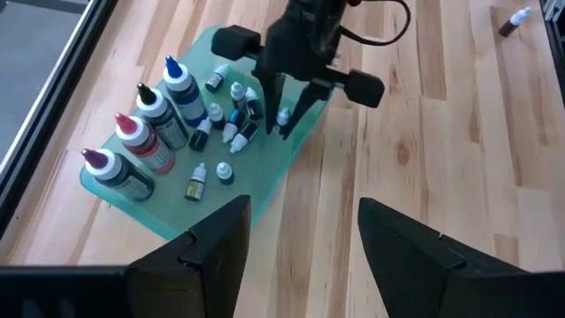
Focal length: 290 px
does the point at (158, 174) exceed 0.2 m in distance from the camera Yes.
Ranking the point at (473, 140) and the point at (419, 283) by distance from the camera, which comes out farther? The point at (473, 140).
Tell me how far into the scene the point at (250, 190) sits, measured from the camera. 0.366 m.
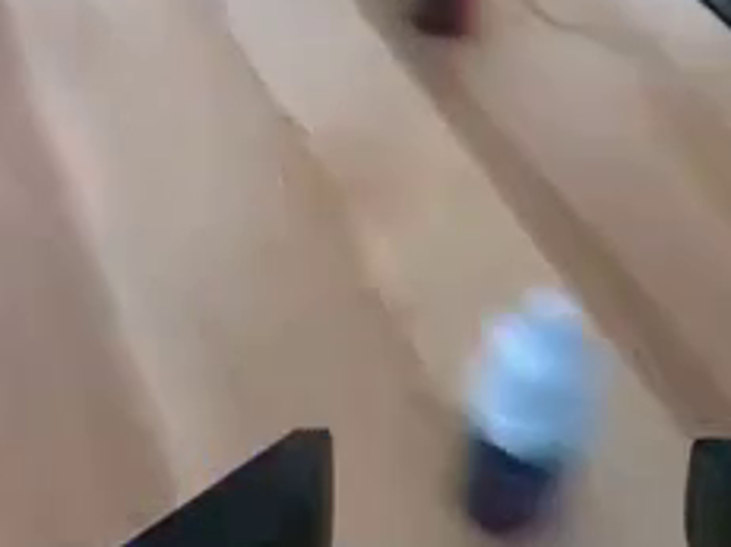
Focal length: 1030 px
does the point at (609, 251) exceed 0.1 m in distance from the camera Yes.
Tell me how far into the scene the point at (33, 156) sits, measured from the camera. 0.236 m.
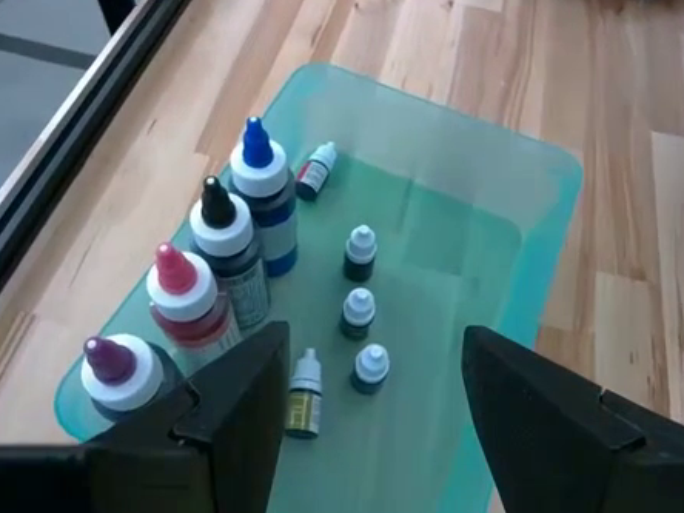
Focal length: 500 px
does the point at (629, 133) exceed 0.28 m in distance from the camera Yes.
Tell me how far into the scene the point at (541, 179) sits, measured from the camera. 0.304 m.
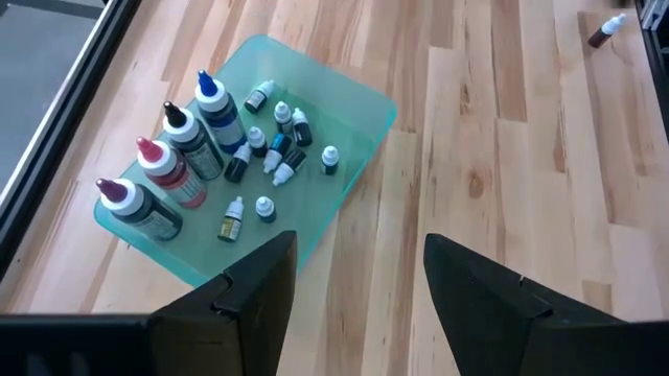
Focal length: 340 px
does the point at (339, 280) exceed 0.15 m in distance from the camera Yes.
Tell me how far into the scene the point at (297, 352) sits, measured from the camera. 0.322 m.
